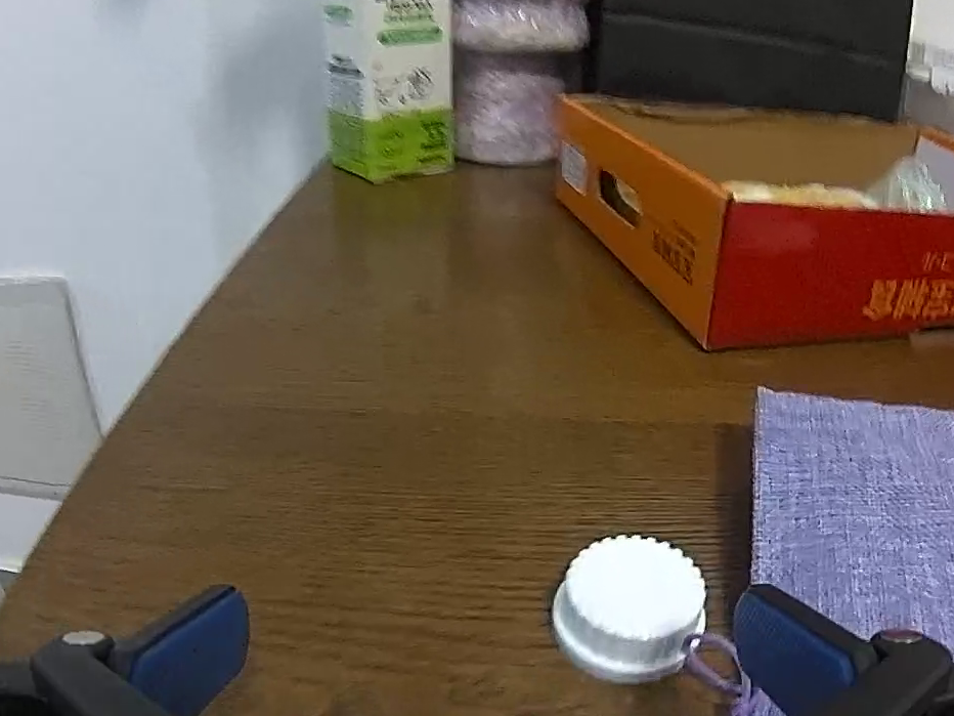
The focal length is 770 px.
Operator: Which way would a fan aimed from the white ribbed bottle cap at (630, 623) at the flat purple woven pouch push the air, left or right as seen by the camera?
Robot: right
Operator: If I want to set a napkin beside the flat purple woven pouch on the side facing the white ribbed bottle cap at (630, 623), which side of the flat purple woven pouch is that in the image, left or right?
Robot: left
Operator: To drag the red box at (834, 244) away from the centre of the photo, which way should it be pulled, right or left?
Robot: right
